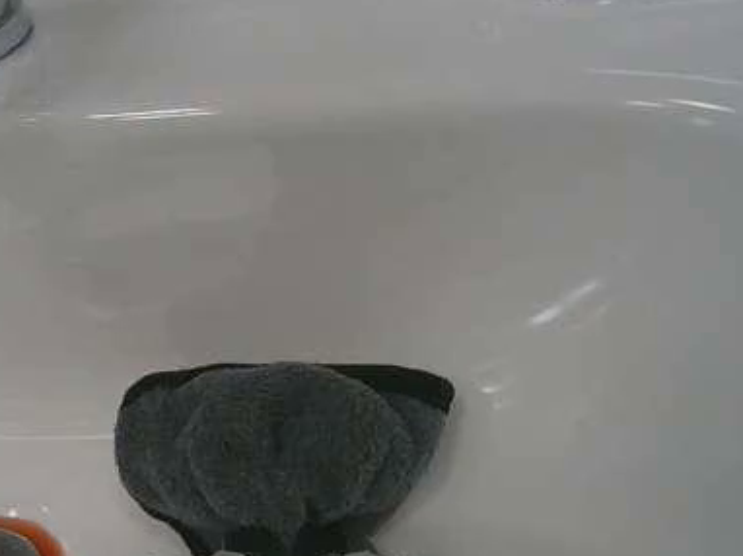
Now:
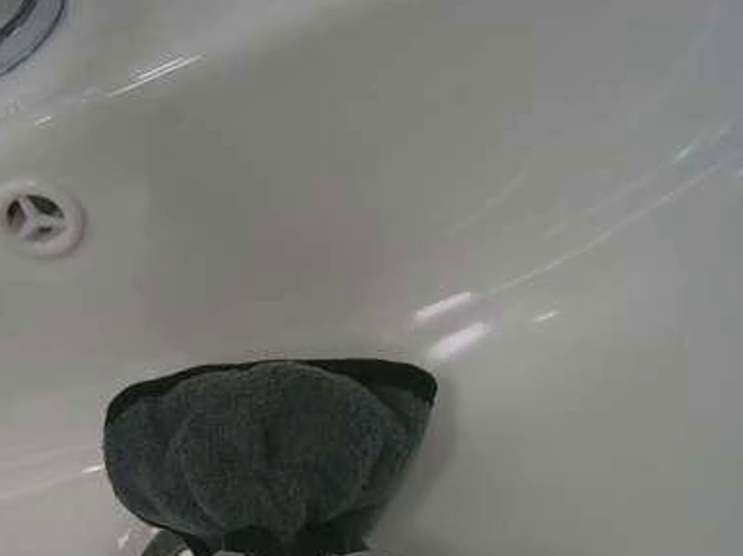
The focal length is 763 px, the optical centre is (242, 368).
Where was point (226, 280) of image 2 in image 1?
[87, 321]
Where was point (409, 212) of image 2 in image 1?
[262, 314]
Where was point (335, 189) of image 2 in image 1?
[203, 272]
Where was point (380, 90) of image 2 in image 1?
[261, 200]
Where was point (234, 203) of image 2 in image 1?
[112, 254]
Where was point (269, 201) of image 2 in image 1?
[143, 263]
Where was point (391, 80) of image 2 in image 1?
[272, 195]
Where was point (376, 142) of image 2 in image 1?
[247, 243]
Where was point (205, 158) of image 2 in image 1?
[96, 206]
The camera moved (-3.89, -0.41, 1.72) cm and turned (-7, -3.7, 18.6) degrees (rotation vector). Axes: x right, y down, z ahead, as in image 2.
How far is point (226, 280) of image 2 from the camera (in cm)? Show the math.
Same point in image 1: (87, 321)
Lens distortion: small
Corrected for the turn = (87, 321) rotated by (7, 3.7, -18.6) degrees = (114, 273)
Shift in x = 114 - 226 = -112 px
Pixels from centre = 114 - 242 = -128 px
Depth = (focal length · move right - pixels from centre · move ahead) / shift = (763 · (-3.89) - (-128) · 1.72) / (-112) = (-2968.07 - (-220.16)) / (-112) = -2747.91 / (-112) = 24.5 cm
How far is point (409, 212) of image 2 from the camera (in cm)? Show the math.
Same point in image 1: (262, 314)
Lens distortion: small
Corrected for the turn = (262, 314) rotated by (7, 3.7, -18.6) degrees = (278, 209)
Shift in x = 278 - 409 = -131 px
Pixels from centre = 278 - 242 = 36 px
Depth = (focal length · move right - pixels from centre · move ahead) / shift = (763 · (-3.89) - 36 · 1.72) / (-131) = (-2968.07 - 61.92) / (-131) = -3029.99 / (-131) = 23.1 cm
